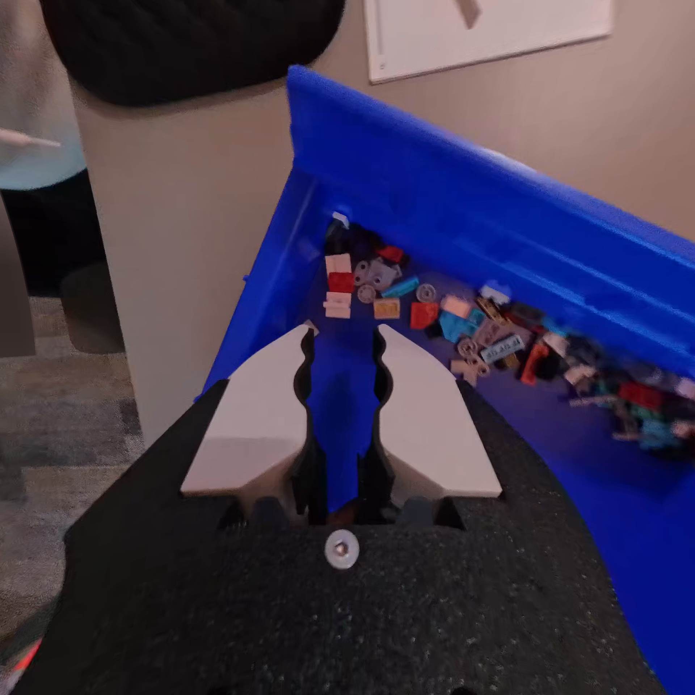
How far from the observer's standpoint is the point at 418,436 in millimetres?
76

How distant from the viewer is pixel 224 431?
7.6 centimetres

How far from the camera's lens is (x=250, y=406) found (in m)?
0.084

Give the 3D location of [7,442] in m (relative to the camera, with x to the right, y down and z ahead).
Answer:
(-1.360, 0.380, 1.165)

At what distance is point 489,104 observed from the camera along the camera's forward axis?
0.165 m

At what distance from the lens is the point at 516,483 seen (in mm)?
65

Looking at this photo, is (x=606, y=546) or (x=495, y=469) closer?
(x=495, y=469)

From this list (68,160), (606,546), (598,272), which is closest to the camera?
(598,272)

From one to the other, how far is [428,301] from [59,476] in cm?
162.4

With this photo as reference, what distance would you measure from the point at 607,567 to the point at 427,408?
221 mm

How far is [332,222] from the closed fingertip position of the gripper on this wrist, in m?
0.071

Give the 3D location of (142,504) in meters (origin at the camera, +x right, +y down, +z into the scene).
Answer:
(-0.042, 0.032, 0.060)

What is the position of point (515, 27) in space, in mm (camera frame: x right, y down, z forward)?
(91, -173, 158)

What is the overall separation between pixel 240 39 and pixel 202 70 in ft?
0.092

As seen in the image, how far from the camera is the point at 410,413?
3.24 inches

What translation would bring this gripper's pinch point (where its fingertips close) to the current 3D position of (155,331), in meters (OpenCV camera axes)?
(-0.139, -0.004, 0.070)

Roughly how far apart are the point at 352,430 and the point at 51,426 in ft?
4.880

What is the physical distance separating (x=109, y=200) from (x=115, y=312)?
14.1 cm

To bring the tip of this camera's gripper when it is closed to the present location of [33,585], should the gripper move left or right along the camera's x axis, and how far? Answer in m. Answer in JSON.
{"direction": "left", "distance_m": 1.356}

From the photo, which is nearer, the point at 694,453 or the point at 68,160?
the point at 694,453

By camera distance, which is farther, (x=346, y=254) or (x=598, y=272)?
(x=346, y=254)

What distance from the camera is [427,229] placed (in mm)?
133

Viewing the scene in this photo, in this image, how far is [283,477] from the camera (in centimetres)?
6.8

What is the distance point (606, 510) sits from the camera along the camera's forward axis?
0.185 meters

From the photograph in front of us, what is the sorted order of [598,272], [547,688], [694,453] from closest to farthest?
[547,688] < [598,272] < [694,453]

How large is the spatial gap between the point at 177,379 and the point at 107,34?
21.0 centimetres

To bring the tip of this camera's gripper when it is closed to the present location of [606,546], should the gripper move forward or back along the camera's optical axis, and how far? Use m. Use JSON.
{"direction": "forward", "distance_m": 0.044}
